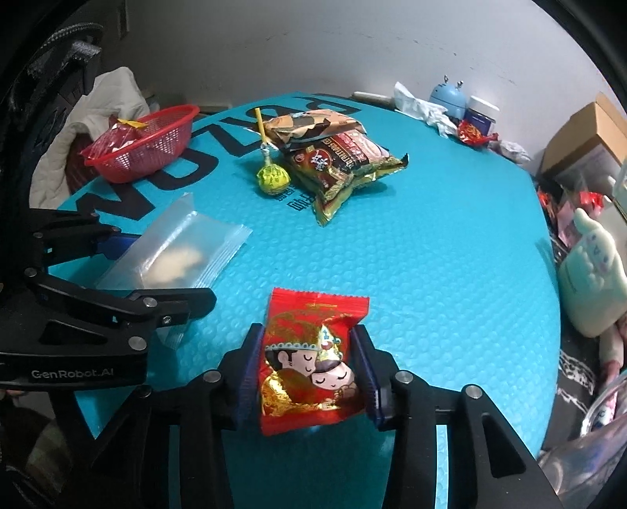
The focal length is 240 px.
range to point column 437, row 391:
6.8 centimeters.
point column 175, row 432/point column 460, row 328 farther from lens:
Point column 460, row 328.
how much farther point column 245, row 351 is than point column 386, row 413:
2.8 centimeters.
